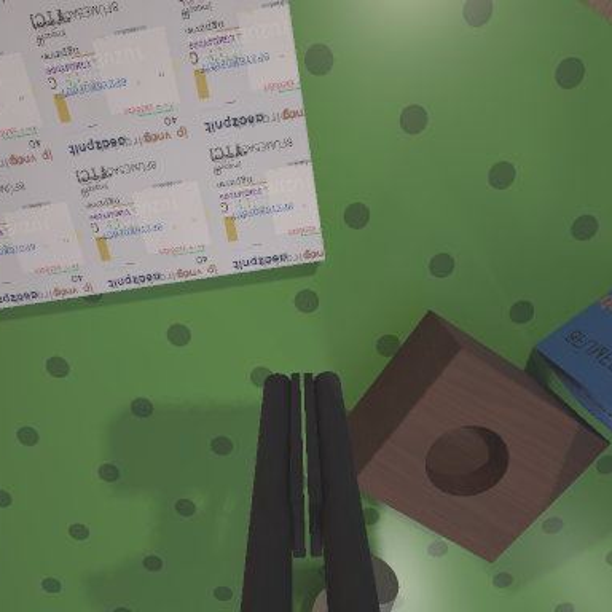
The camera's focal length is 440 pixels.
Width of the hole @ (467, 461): 0.03 m
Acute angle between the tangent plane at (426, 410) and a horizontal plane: 1 degree
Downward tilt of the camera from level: 73 degrees
